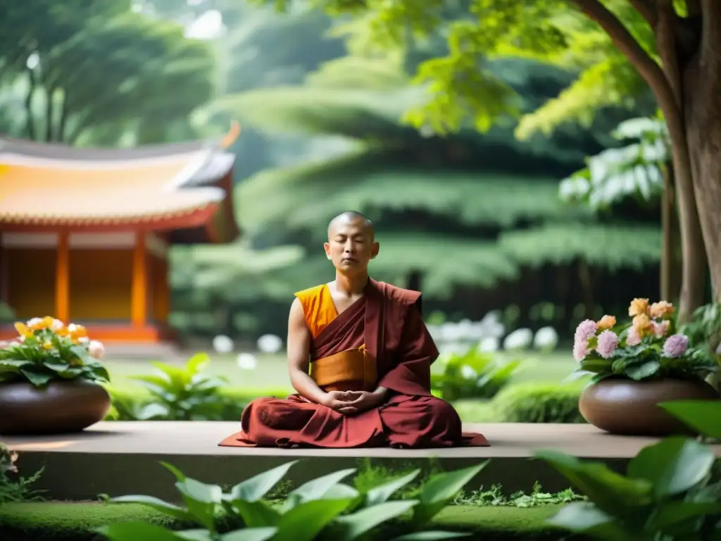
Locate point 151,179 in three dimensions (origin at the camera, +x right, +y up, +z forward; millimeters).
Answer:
(-3219, 1395, 13945)

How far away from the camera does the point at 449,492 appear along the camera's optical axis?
259cm

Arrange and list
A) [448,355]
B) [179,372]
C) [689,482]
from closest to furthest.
[689,482] → [179,372] → [448,355]

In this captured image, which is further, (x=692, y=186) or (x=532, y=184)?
(x=532, y=184)

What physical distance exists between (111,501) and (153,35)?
2038 centimetres

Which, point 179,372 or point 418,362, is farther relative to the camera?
point 179,372

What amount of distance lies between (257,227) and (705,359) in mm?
17237

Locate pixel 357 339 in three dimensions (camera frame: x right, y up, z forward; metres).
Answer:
(-0.01, -0.32, 4.11)

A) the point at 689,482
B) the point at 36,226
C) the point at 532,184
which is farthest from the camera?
the point at 532,184

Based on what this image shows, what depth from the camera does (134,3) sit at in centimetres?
2273

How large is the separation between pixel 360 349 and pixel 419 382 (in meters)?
0.31

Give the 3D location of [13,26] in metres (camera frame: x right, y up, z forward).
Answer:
(-7.82, 5.49, 20.34)

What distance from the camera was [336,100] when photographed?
18078 mm

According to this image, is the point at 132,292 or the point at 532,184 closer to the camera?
the point at 132,292

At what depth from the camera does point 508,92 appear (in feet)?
26.9

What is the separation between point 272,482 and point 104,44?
20.4 meters

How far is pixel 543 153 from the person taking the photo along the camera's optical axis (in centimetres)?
1814

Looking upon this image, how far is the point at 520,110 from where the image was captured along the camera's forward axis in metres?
17.9

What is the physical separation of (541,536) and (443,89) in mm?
5910

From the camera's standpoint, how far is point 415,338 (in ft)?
13.7

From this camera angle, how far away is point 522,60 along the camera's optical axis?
18.4 m

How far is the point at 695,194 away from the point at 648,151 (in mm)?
4476

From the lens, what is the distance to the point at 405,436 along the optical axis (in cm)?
382
